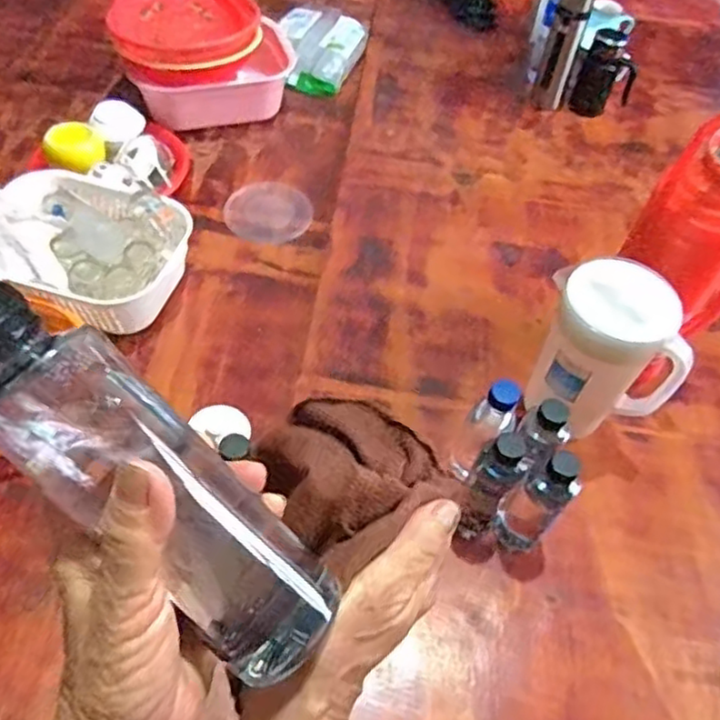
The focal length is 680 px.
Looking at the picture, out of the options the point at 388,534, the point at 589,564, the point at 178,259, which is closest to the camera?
the point at 388,534

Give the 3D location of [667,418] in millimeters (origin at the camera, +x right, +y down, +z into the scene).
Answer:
(417, 79, 923)

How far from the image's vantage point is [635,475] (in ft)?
2.85

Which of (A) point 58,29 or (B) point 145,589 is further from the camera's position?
(A) point 58,29

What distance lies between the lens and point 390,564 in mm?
292

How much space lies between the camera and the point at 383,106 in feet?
4.41

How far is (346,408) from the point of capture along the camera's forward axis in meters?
0.34

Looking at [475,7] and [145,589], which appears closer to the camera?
[145,589]

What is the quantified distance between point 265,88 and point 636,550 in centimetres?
99.3

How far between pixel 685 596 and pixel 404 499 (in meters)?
0.61

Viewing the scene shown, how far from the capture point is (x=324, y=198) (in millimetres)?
1164

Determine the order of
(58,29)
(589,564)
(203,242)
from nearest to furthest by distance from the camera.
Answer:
1. (589,564)
2. (203,242)
3. (58,29)

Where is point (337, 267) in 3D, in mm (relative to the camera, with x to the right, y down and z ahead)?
(-35, -145, 1068)

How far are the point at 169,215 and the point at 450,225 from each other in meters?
0.46

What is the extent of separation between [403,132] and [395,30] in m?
0.38

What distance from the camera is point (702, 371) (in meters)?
1.00

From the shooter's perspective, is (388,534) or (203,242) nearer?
(388,534)

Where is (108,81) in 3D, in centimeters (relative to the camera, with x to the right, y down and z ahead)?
(-49.9, -55.3, 135.2)

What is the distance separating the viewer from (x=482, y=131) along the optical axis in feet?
4.33

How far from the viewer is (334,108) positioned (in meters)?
1.33

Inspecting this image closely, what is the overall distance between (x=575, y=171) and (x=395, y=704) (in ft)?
3.20

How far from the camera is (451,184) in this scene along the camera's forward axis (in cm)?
120.3

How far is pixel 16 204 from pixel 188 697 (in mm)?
886
